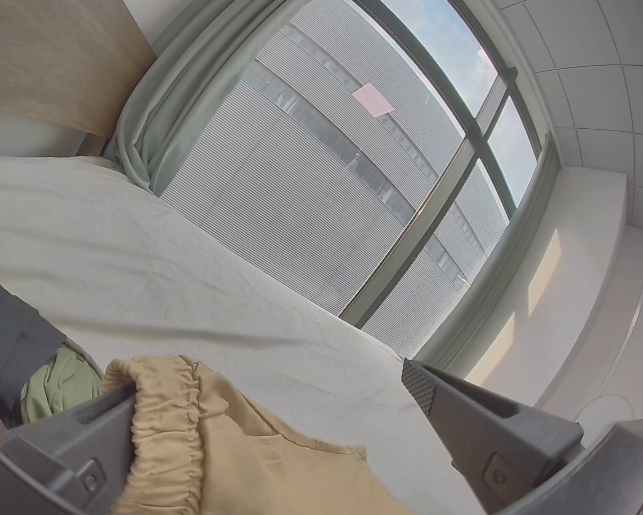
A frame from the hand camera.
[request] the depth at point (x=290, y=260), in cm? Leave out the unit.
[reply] 126
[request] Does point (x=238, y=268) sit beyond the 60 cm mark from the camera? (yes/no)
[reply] yes
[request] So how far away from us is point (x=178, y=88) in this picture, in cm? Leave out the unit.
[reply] 65
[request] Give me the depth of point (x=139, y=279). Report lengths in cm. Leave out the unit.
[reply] 35
